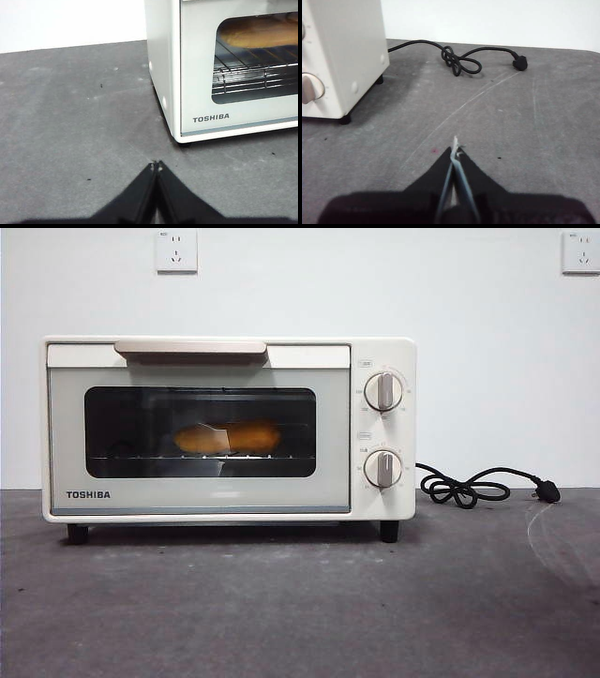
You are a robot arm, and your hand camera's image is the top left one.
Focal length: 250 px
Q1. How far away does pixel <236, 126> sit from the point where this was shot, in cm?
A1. Pixel <236, 126> sits about 29 cm away.

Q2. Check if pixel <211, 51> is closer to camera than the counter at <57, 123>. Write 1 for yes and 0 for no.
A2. 1

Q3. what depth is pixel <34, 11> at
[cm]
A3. About 67 cm.

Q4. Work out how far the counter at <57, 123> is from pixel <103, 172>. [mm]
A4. That's roughly 141 mm.

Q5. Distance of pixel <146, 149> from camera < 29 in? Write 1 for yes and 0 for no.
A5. 1

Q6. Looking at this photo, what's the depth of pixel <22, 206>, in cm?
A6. 26 cm or so.

